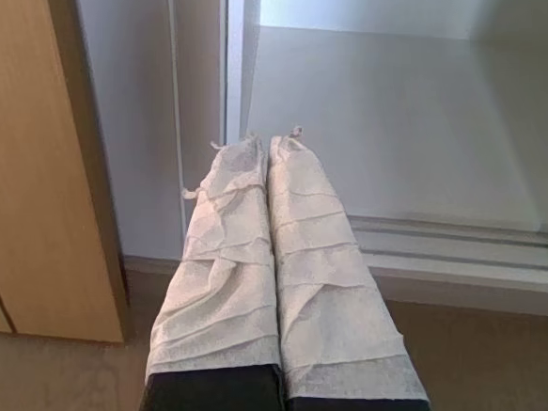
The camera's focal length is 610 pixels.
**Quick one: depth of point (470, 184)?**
About 100.9 centimetres from the camera.

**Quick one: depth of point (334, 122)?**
About 109.1 centimetres from the camera.

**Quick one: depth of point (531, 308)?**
About 94.0 centimetres from the camera.

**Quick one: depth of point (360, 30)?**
About 129.3 centimetres from the camera.

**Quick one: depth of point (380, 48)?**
About 125.9 centimetres from the camera.

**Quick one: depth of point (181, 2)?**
About 56.7 centimetres from the camera.

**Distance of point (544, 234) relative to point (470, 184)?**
It's about 12.8 centimetres.

